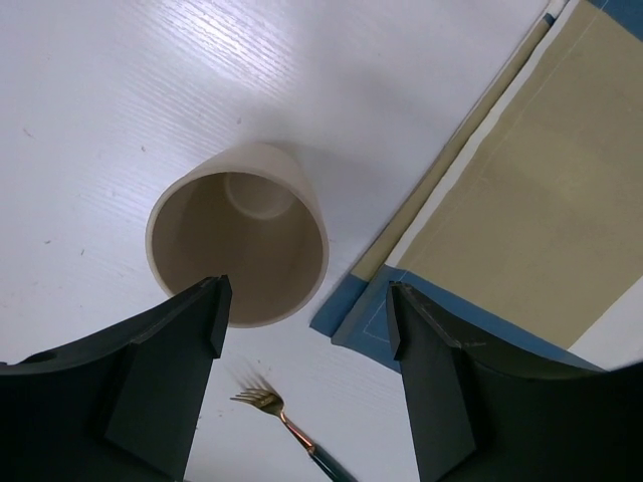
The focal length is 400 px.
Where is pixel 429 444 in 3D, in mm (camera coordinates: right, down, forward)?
(27, 50, 99)

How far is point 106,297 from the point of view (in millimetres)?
298

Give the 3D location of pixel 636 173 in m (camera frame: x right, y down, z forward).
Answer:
(0.213, -0.048, 0.263)

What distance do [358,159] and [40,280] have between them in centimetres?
24.9

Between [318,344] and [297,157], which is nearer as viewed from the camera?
[297,157]

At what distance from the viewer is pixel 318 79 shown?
23.6cm

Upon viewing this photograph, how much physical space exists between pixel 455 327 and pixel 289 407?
0.950 feet

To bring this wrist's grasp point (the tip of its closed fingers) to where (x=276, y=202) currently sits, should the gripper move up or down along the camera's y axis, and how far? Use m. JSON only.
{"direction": "up", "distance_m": 0.046}

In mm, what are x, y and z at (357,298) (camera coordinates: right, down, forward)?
(27, 41, 302)

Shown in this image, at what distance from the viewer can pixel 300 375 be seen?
335 mm

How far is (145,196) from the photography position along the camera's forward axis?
0.264 m

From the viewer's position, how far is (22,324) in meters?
0.306

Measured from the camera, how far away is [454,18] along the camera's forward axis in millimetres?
222

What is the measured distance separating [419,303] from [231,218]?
174 millimetres

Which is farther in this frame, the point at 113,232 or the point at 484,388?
the point at 113,232

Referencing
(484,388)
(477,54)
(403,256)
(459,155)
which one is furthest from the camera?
(403,256)

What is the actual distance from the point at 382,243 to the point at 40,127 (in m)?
0.234

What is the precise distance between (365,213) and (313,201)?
9.7cm

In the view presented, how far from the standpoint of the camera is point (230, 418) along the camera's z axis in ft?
1.166

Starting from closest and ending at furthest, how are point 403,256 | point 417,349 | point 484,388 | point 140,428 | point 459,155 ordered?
point 484,388 → point 140,428 → point 417,349 → point 459,155 → point 403,256

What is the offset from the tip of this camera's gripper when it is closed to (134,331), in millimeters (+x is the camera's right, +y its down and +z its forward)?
(-38, 4, -57)

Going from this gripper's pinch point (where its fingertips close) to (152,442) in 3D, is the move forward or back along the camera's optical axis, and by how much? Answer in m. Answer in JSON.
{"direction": "back", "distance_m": 0.058}

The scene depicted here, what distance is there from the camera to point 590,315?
314mm

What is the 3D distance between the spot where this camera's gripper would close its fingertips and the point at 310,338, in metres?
0.179

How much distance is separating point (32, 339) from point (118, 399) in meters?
0.308

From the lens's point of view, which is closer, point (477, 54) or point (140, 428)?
point (140, 428)

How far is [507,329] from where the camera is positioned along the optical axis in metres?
0.318
